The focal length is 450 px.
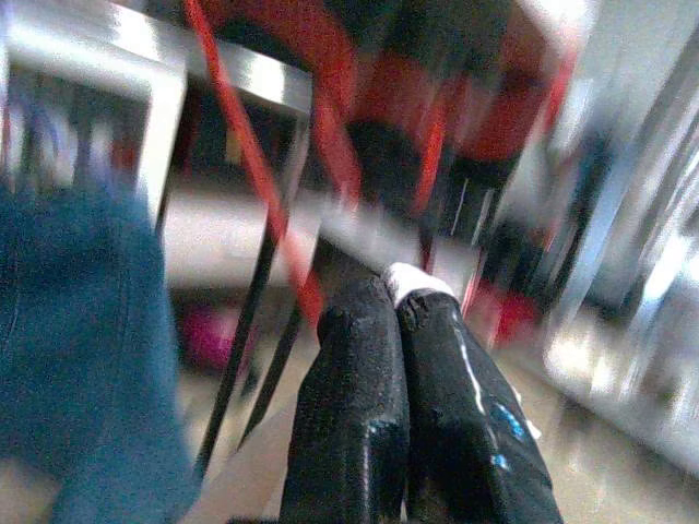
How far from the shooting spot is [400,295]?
8.4cm

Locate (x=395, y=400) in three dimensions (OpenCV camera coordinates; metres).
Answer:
(0.007, 0.018, 0.061)

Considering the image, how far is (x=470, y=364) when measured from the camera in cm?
6.7

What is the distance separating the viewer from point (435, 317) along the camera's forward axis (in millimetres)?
76

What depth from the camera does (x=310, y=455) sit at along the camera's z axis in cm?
5.8

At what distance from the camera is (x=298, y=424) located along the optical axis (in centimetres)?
6.3

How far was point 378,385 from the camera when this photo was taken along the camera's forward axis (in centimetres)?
6.2

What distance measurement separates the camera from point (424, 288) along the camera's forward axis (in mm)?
85

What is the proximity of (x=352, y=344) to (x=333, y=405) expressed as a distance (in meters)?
0.010

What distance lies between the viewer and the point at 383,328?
7.2 centimetres

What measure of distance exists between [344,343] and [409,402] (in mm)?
13

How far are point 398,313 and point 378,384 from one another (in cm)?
2.1

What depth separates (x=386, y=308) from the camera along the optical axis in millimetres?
78

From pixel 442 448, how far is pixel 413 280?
36 millimetres

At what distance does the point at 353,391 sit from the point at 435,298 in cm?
2.7

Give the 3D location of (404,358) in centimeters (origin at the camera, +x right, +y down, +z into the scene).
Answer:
(0.9, 1.5, 7.2)

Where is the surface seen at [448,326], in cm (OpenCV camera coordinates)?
(1.7, 1.0, 7.3)
